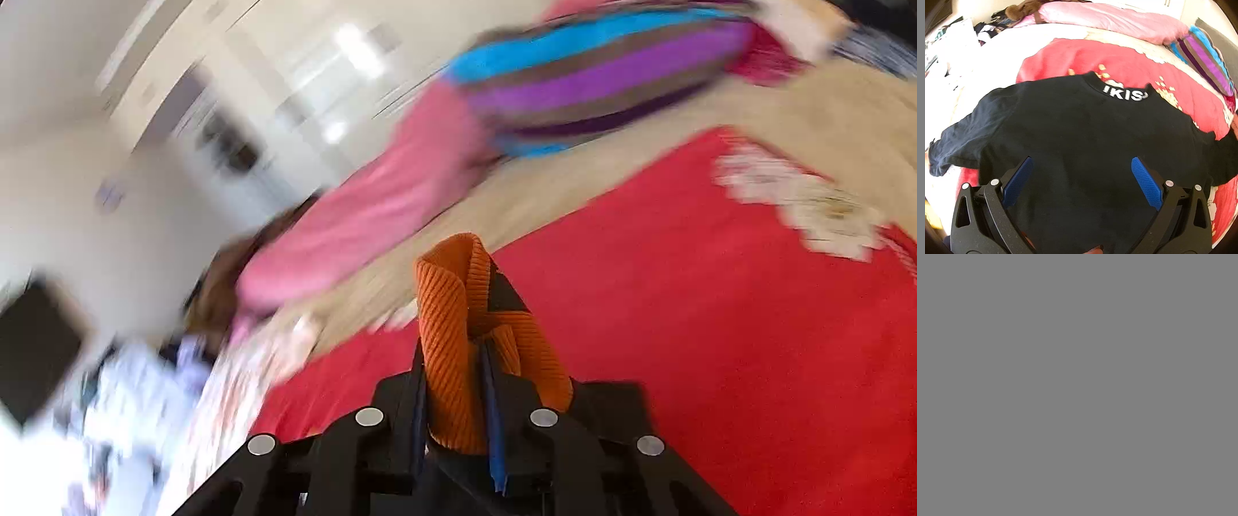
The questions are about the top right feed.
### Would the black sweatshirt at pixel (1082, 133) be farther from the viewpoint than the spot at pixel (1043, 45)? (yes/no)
No.

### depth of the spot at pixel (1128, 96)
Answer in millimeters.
207 millimeters.

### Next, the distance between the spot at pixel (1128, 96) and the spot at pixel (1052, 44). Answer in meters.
0.266 meters.

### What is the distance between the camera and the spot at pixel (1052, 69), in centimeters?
23.4 centimeters.

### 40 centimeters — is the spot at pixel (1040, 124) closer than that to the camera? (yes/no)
Yes.

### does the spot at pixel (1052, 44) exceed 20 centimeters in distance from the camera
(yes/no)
Yes.

